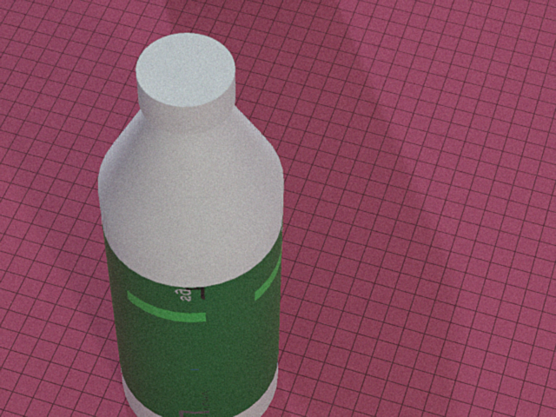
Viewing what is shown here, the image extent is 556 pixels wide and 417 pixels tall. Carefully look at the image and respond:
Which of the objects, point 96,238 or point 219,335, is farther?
point 96,238

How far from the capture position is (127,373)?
1.879 ft

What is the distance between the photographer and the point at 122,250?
1.642 ft

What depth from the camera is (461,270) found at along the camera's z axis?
637mm

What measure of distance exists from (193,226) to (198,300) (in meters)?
0.04

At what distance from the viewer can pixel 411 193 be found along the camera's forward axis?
661 millimetres

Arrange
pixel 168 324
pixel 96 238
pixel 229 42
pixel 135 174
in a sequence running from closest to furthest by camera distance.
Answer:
1. pixel 135 174
2. pixel 168 324
3. pixel 96 238
4. pixel 229 42

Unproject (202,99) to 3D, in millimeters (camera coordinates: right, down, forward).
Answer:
(-22, -33, 454)

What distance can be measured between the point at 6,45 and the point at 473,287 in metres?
0.25

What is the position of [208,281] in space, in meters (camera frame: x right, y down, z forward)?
(-0.023, 0.024, 0.499)

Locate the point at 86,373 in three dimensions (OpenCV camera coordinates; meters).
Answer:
(-0.076, 0.065, 0.604)

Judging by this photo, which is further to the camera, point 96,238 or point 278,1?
point 278,1

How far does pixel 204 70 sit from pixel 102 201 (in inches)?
2.54

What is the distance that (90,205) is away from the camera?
2.146ft

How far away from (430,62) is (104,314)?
20.0cm

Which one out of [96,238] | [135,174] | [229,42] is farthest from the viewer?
[229,42]

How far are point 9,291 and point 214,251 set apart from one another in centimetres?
16.8

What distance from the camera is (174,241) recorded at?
48.4 cm

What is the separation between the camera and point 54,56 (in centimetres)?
70.5

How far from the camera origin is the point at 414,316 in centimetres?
62.3

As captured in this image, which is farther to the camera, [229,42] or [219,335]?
[229,42]

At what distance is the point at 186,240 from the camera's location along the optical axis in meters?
0.48

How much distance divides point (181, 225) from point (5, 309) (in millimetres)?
165
